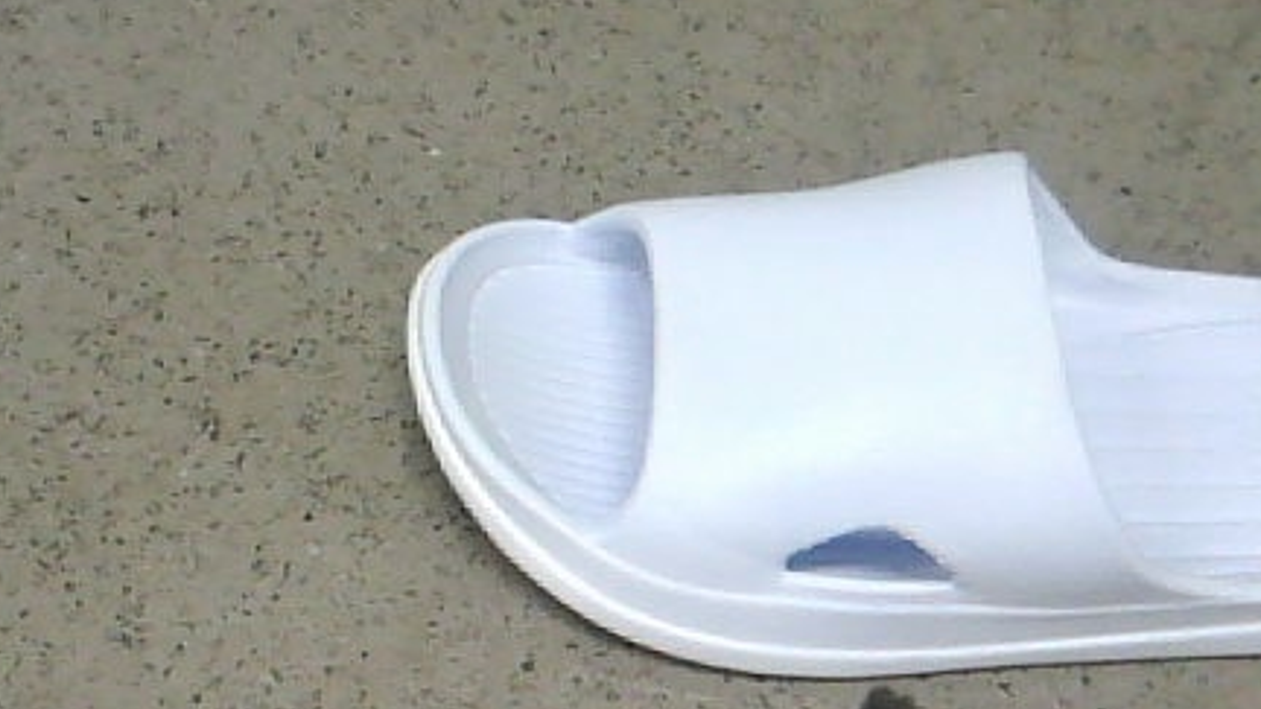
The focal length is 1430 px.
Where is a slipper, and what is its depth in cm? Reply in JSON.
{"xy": [856, 430], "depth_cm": 26.1}
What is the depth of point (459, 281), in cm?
29.7
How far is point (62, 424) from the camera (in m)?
0.298
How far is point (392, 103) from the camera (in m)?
0.359
